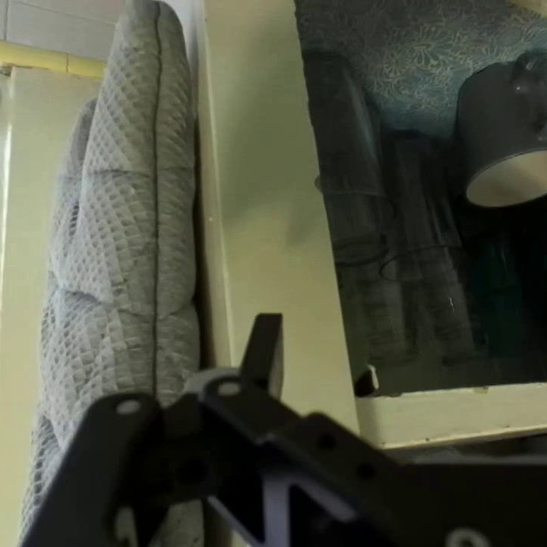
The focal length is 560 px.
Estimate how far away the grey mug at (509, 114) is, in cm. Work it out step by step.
Physical span ≈ 12.7 cm
Edge pixels: (499, 63), (527, 202)
Apparent span = √((527 - 499)² + (202 - 63)²) = 142 px
Distance = focal length · physical span / apparent span = 560 · 12.7 / 142 = 50.1 cm
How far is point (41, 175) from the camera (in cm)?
50.3
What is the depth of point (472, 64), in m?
0.467
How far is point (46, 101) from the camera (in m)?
0.528
